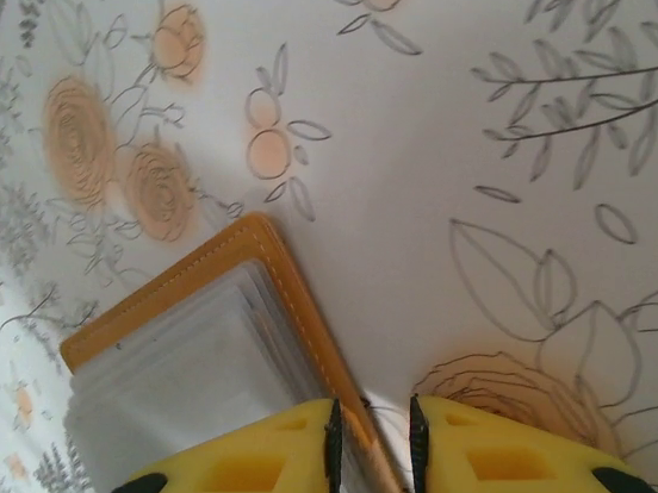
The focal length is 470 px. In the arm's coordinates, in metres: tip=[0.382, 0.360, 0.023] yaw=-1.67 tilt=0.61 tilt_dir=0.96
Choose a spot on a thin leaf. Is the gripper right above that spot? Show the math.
Thin leaf: pixel (585, 163)
Where the gripper would land: (393, 403)
Gap right in the picture: about 0.035 m
Gap up in the picture: about 0.050 m
Picture right, in the arm's axes = (cos(yaw), sin(yaw)) = (cos(-1.67), sin(-1.67)) = (-0.099, -0.995)
Picture up, in the arm's axes = (-sin(yaw), cos(yaw)) = (0.995, -0.099)
Move = gap right * picture right + gap up * picture up = 0.035 * (-0.099, -0.995) + 0.050 * (0.995, -0.099) = (0.046, -0.040) m
Target = tip + move = (0.382, 0.360) + (0.046, -0.040) = (0.428, 0.320) m
Distance to move = sqrt(0.046^2 + (-0.040)^2) = 0.061 m
Lined up (within 0.02 m)? 0.061 >= 0.02, so no
